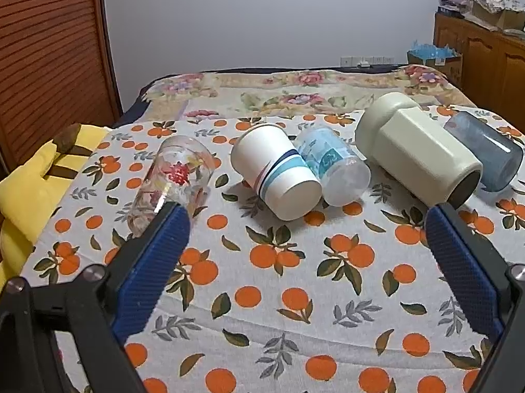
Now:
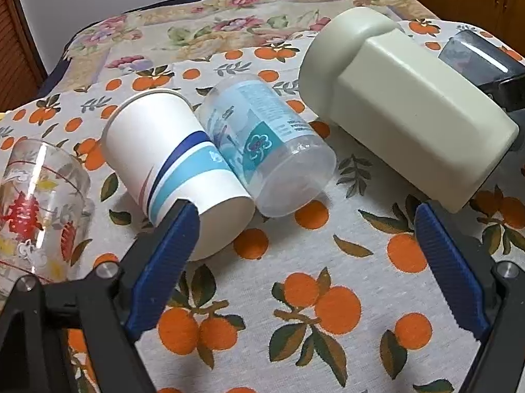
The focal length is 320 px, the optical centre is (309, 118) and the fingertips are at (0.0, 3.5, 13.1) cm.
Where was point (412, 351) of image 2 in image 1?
[402, 284]
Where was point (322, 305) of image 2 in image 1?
[352, 252]
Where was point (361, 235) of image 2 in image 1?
[380, 222]
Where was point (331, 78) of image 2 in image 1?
[375, 129]
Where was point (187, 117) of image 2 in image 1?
[287, 142]
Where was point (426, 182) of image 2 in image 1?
[422, 192]
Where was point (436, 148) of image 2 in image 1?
[427, 167]
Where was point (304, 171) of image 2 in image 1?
[351, 178]
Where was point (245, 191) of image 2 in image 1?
[318, 181]
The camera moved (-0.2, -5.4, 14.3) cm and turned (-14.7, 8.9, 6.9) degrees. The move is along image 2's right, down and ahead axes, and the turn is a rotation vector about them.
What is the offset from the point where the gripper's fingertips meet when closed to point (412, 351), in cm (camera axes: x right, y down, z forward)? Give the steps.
Match in image 1: (402, 284)
Lens distortion: too large to triangulate
Depth by eye ≈ 12.5 cm
Right of the camera ≈ 5.3 cm
Down from the camera ≈ 12.0 cm
From the fingertips = (right, down, depth) - fingertips = (5.3, 12.0, 12.5) - (0.0, 3.5, 13.1) = (5.3, 8.5, -0.6) cm
Between the fingers? no
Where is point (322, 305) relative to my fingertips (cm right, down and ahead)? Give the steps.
Match in image 1: (352, 252)
Lens distortion: too large to triangulate
Depth by eye ≈ 14.9 cm
Right of the camera ≈ 0.7 cm
Down from the camera ≈ 9.9 cm
From the fingertips = (right, down, depth) - fingertips = (0.7, 9.9, 14.9) - (0.0, 3.5, 13.1) = (0.7, 6.4, 1.8) cm
Between the fingers? no
